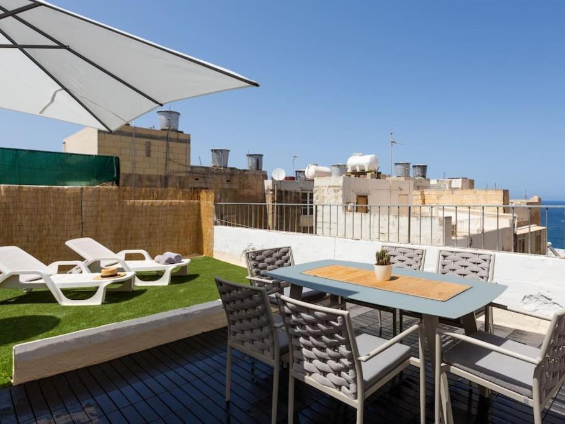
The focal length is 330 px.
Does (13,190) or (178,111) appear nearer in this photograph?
(13,190)

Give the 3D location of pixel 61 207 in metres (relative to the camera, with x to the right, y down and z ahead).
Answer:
(-4.40, -0.10, 6.73)

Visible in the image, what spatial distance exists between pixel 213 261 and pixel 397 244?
4865 mm

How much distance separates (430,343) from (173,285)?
4.52 metres

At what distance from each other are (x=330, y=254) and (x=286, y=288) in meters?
2.15

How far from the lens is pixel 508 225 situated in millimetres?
11788

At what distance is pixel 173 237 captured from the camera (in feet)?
27.0

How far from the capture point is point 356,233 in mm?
8204

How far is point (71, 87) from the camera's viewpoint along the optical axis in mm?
2998

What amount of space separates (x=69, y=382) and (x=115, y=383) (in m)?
0.39

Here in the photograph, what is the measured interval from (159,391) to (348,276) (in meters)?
1.83

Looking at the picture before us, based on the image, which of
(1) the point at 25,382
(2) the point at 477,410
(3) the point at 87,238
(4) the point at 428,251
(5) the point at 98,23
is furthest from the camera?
(3) the point at 87,238

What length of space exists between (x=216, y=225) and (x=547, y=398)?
23.6ft

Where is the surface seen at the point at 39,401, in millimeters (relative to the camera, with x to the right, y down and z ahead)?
(-1820, 1419, 2529)

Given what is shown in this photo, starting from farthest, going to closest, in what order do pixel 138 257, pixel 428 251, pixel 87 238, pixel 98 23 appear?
pixel 138 257
pixel 87 238
pixel 428 251
pixel 98 23

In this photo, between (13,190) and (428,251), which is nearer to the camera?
(428,251)

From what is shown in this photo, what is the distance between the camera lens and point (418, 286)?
260cm

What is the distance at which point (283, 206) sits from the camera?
1242 cm

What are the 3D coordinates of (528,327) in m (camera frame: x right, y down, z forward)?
(2.86, 1.34, 3.77)

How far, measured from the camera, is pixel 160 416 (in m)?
2.36

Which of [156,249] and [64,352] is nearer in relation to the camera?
[64,352]

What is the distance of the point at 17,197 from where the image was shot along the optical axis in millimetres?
6280

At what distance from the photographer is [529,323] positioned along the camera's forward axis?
3.78 meters
